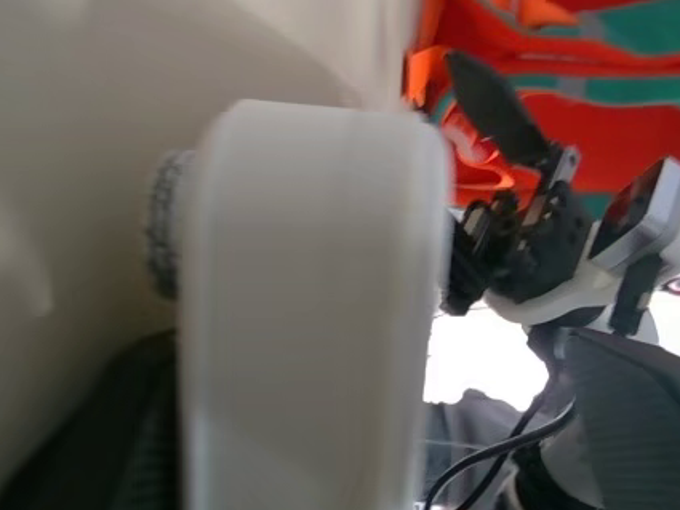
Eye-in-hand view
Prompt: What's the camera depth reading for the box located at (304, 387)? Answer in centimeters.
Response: The distance between the camera and the box located at (304, 387) comes out to 6.2 centimeters.

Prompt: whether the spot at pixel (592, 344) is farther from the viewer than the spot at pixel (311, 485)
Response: yes

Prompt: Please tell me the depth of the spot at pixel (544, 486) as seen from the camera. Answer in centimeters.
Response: The range from the camera to the spot at pixel (544, 486) is 37.8 centimeters.

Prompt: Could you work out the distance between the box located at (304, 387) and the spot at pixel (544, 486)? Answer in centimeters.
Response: The Euclidean distance from the box located at (304, 387) to the spot at pixel (544, 486) measures 36.5 centimeters.

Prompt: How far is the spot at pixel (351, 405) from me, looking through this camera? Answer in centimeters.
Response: The camera depth at the spot at pixel (351, 405) is 6.2 centimeters.

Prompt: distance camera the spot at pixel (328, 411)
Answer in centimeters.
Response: The camera sees the spot at pixel (328, 411) at a depth of 6.2 centimeters.

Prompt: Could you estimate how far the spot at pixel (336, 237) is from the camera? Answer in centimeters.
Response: The distance between the lens and the spot at pixel (336, 237) is 6.2 centimeters.

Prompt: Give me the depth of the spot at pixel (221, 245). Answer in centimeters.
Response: In this image, the depth of the spot at pixel (221, 245) is roughly 6.2 centimeters.

